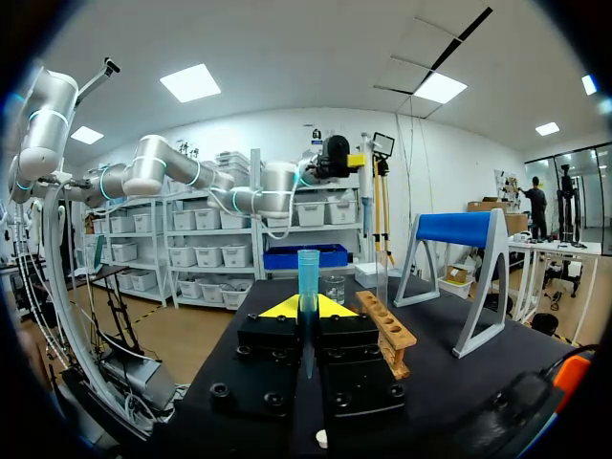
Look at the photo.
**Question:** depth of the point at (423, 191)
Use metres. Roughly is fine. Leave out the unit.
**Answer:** 2.66

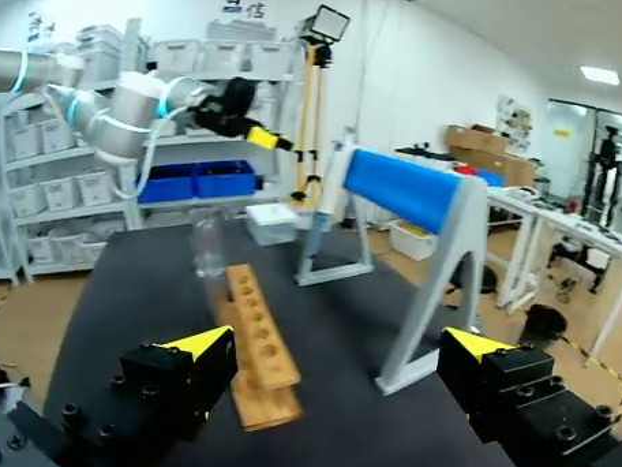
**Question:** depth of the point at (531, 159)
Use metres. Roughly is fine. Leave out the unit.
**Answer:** 3.99

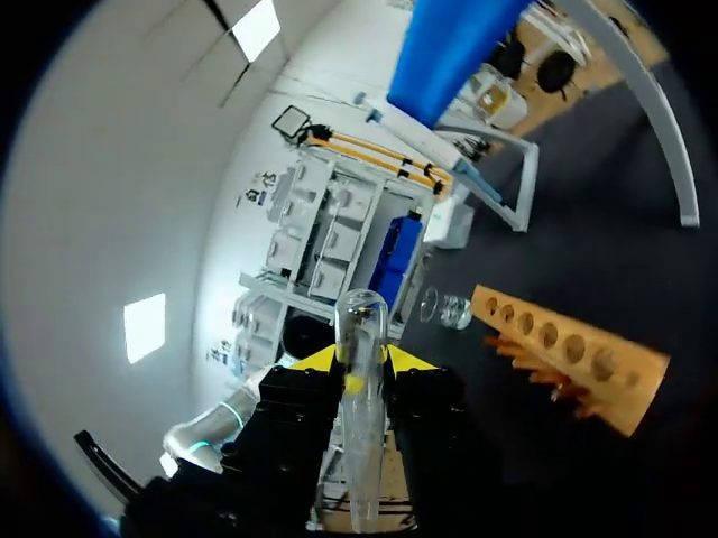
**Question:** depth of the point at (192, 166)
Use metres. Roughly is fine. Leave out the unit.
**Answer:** 1.63

